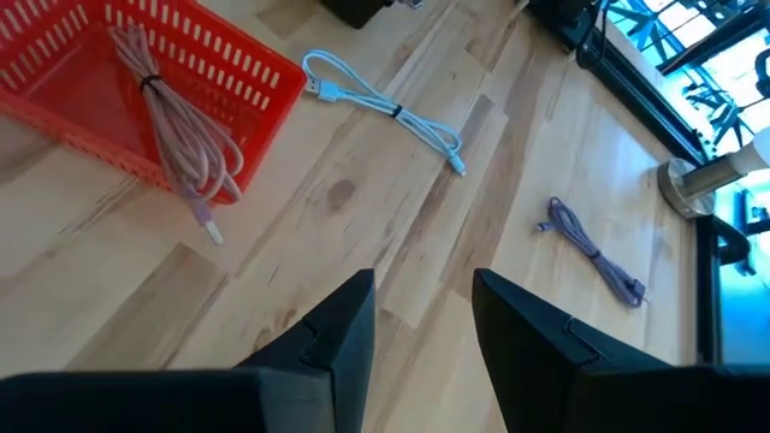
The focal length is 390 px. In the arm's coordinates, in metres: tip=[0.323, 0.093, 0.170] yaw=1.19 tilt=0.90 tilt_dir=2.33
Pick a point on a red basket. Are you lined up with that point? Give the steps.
Red basket: pixel (67, 83)
Going straight down, the gripper lands at: (281, 350)
Error right in the image ≈ -0.155 m
Error up in the image ≈ 0.150 m
Image right, in the arm's axes = (cos(yaw), sin(yaw)) = (cos(1.19), sin(1.19)) = (0.372, 0.928)
Image up, in the arm's axes = (-sin(yaw), cos(yaw)) = (-0.928, 0.372)
Move = error right × image right + error up × image up = -0.155 × (0.372, 0.928) + 0.150 × (-0.928, 0.372) = (-0.197, -0.088) m
Goal = tip + move = (0.323, 0.093) + (-0.197, -0.088) = (0.126, 0.005) m
Length of the move = √((-0.197)² + (-0.088)²) = 0.216 m
Lined up (within 0.02 m)? 0.216 ≥ 0.02, so no
